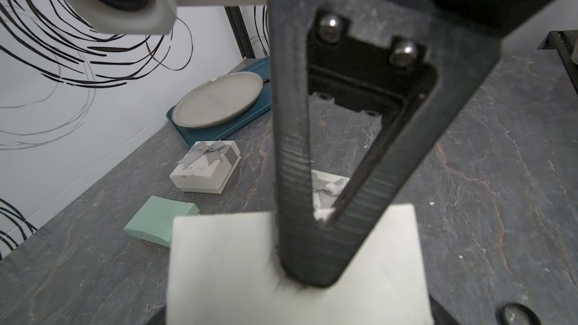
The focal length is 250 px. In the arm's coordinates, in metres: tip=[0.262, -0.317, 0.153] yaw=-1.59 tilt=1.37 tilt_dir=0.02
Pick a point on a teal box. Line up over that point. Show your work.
Teal box: at (160, 224)
Going straight down, the gripper lands at: (303, 284)
Gap right in the picture ≈ -0.205 m
Gap up in the picture ≈ 0.137 m
Picture right, in the arm's axes = (cos(yaw), sin(yaw)) = (cos(-1.59), sin(-1.59)) = (-0.019, -1.000)
Picture up, in the arm's axes = (-sin(yaw), cos(yaw)) = (1.000, -0.019)
Move = gap right × picture right + gap up × picture up = -0.205 × (-0.019, -1.000) + 0.137 × (1.000, -0.019) = (0.141, 0.202) m
Target = tip + move = (0.262, -0.317) + (0.141, 0.202) = (0.403, -0.115) m
Length of the move = √(0.141² + 0.202²) = 0.246 m
Lined up to begin with (within 0.02 m)? 0.246 ≥ 0.02, so no
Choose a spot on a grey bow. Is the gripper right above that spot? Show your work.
Grey bow: at (207, 149)
Going straight down, the gripper lands at: (303, 284)
Gap right in the picture ≈ -0.174 m
Gap up in the picture ≈ 0.249 m
Picture right, in the arm's axes = (cos(yaw), sin(yaw)) = (cos(-1.59), sin(-1.59)) = (-0.019, -1.000)
Picture up, in the arm's axes = (-sin(yaw), cos(yaw)) = (1.000, -0.019)
Move = gap right × picture right + gap up × picture up = -0.174 × (-0.019, -1.000) + 0.249 × (1.000, -0.019) = (0.252, 0.169) m
Target = tip + move = (0.262, -0.317) + (0.252, 0.169) = (0.514, -0.148) m
Length of the move = √(0.252² + 0.169²) = 0.303 m
Lined up (within 0.02 m)? 0.303 ≥ 0.02, so no
